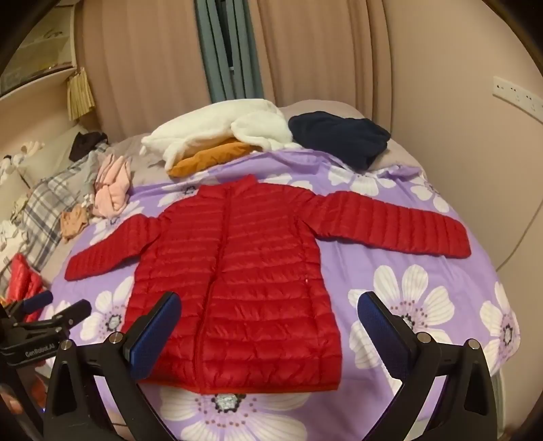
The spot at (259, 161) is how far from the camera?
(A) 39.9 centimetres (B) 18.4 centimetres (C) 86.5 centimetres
A
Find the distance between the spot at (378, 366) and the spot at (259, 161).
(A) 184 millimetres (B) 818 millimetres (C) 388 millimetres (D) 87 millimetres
C
